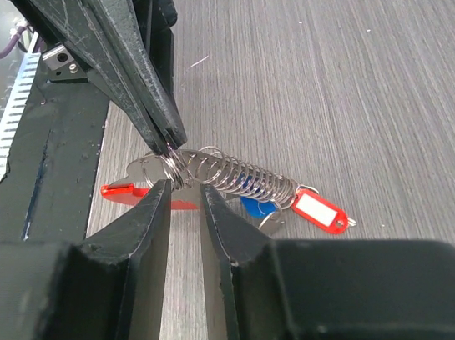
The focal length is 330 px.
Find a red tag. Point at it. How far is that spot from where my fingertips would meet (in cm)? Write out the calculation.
Where the fingertips would meet: at (182, 191), depth ≈ 14.9 cm
Red tag: at (324, 214), depth ≈ 24.2 cm
Forward = object depth − fingertip depth = 24.2 − 14.9 = 9.3 cm
Right of the fingertips ≈ 10.3 cm
Down from the fingertips ≈ 2.9 cm
Total distance = √(forward² + right² + down²) = √(9.3² + 10.3² + 2.9²) = 14.2 cm
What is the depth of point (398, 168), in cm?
27.7
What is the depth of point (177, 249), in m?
0.27
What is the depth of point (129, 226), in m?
0.09
